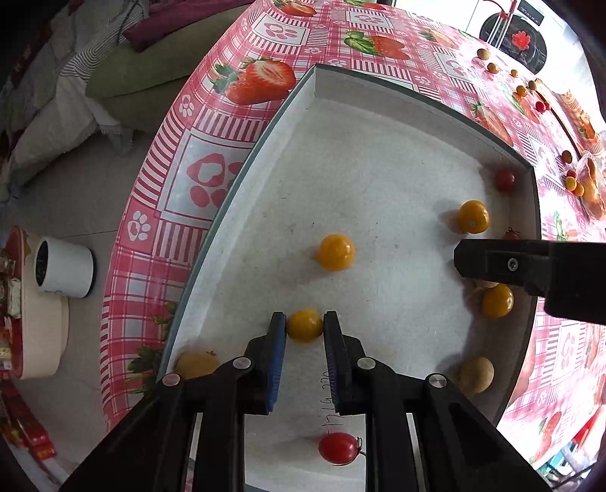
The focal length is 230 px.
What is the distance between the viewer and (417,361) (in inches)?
4.98

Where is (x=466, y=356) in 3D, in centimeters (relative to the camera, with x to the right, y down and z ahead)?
(11.4, 6.9, 12.5)

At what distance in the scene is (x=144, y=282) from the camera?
122 mm

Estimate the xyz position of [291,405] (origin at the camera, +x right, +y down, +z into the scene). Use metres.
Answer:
(-0.008, 0.091, 0.123)

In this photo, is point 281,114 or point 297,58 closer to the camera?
point 281,114

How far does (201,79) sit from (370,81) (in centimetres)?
13.4

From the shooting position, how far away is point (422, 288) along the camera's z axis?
0.444 feet

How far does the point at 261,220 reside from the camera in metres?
0.147

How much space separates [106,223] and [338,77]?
1.117 m

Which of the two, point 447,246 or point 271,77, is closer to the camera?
point 447,246

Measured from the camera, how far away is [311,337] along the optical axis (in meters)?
0.117

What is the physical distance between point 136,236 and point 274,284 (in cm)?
9.2

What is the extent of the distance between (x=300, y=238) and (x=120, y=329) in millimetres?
128

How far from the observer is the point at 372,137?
0.159 meters

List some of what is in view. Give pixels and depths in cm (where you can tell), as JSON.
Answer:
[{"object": "white cup", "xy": [64, 267]}, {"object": "small yellow tomato", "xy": [304, 326], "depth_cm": 11.6}, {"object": "white tray", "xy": [379, 159], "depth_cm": 15.5}]

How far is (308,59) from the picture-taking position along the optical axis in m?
0.190

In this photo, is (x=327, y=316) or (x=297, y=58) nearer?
(x=327, y=316)

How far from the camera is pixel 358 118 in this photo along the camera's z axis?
0.539 feet
